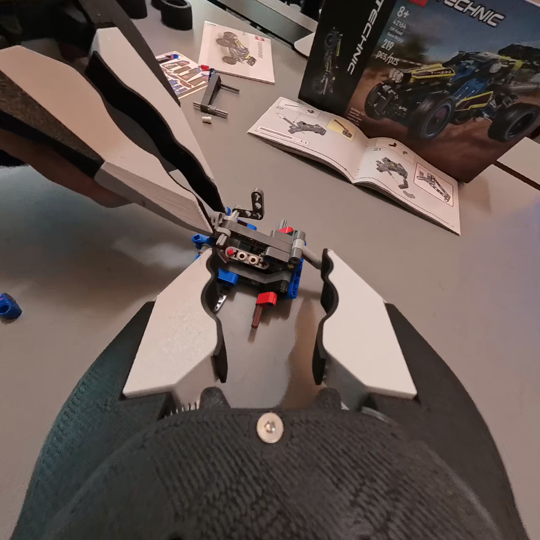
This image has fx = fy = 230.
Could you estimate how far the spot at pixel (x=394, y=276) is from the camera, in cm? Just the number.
21.0
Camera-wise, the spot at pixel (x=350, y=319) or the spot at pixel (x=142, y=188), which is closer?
spot at pixel (x=350, y=319)
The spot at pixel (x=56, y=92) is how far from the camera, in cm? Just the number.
8.7
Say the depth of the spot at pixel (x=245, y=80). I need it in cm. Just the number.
31.2
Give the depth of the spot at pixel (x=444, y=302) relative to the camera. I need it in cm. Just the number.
20.9
